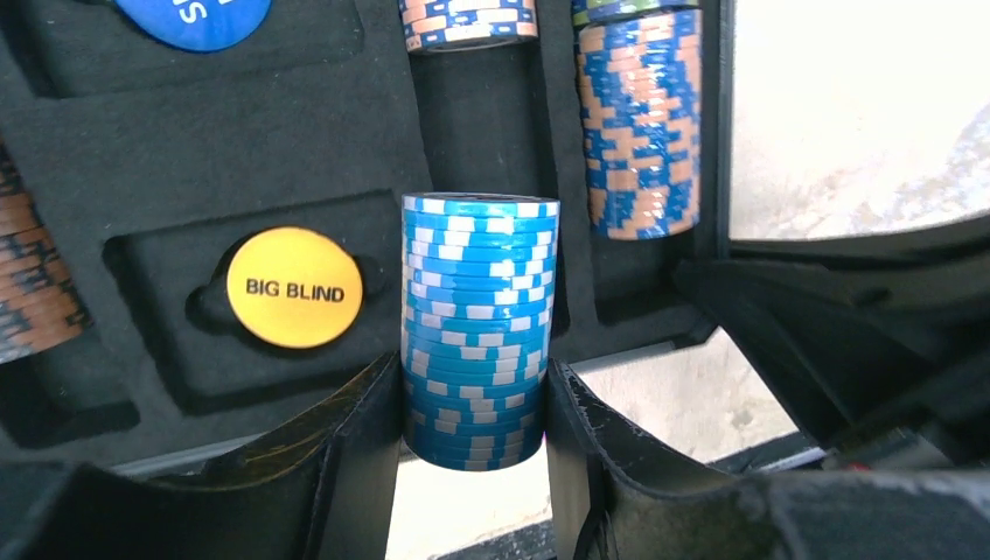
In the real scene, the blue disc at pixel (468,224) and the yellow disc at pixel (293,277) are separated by ten centimetres, point to point.
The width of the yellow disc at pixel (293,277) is five centimetres.
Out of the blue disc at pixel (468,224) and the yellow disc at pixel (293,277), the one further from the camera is the yellow disc.
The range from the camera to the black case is fifteen centimetres.
